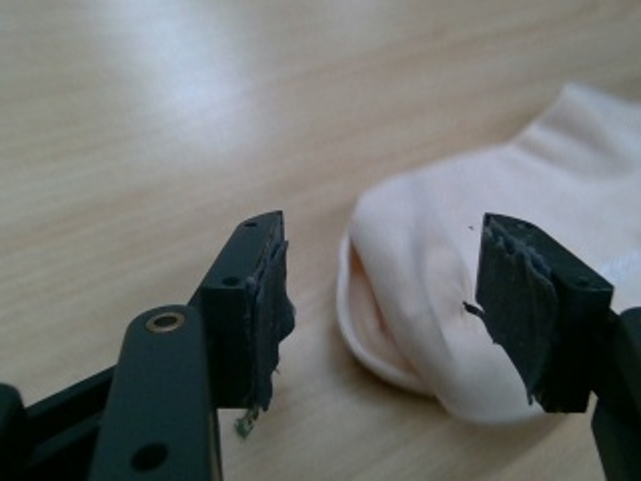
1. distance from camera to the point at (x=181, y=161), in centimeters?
17.1 centimeters
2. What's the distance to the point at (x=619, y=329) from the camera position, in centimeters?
6.3 centimeters
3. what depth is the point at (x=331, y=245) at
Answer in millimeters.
152 millimeters
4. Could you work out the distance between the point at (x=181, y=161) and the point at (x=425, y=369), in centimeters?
11.8 centimeters
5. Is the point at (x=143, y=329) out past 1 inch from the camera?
yes
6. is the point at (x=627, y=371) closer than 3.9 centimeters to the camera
no
